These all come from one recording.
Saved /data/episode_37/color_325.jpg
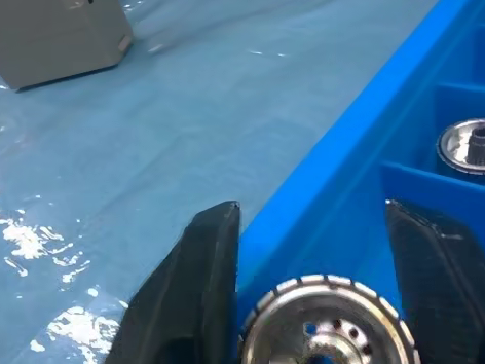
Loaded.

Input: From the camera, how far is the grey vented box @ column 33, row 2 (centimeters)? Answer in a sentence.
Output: I'd say 37.0 cm.
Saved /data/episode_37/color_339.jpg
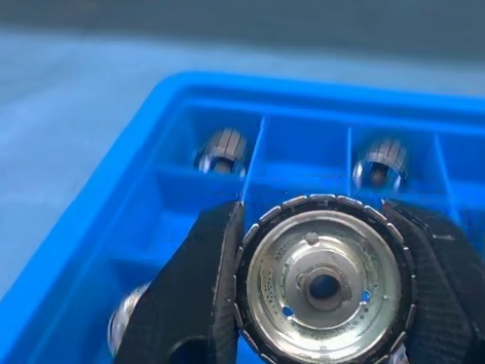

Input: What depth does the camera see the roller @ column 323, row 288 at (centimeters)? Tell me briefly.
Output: About 8.5 cm from the camera.
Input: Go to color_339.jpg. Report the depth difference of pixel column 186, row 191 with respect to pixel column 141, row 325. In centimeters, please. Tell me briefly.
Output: Estimated 14.5 cm.
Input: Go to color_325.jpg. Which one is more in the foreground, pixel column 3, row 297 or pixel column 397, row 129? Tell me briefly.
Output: Pixel column 397, row 129, it seems.
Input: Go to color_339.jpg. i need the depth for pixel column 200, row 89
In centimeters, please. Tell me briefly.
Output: Around 23.7 cm.
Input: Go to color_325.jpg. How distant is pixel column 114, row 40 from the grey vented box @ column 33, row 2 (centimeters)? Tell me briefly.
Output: Estimated: 7.3 cm.
